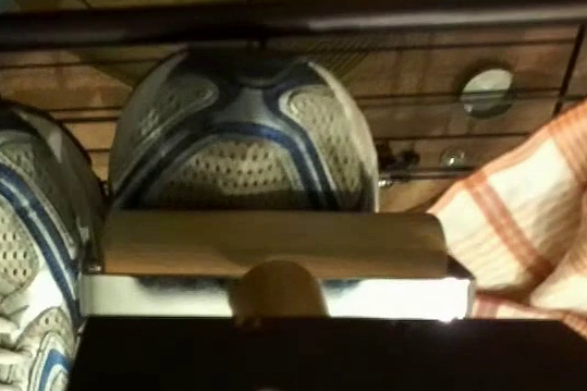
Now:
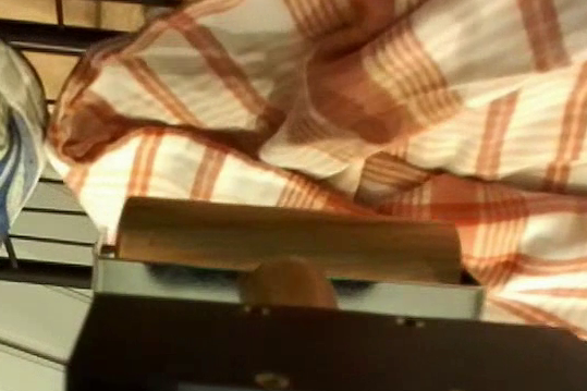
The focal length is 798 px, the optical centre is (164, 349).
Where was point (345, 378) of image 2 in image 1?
moved
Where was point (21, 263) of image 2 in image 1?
out of view
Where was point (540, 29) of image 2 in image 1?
out of view
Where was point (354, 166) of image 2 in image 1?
out of view
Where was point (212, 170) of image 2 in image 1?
hidden
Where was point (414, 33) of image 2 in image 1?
out of view
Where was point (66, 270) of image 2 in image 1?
out of view
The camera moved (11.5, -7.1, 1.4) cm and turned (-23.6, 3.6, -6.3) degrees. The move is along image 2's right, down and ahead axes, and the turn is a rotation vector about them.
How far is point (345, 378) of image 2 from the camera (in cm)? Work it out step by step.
In image 1: it moved, so can't triangulate
Depth: about 12.9 cm
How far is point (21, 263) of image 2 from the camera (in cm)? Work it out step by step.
In image 1: out of view, so can't triangulate
Depth: about 46.3 cm
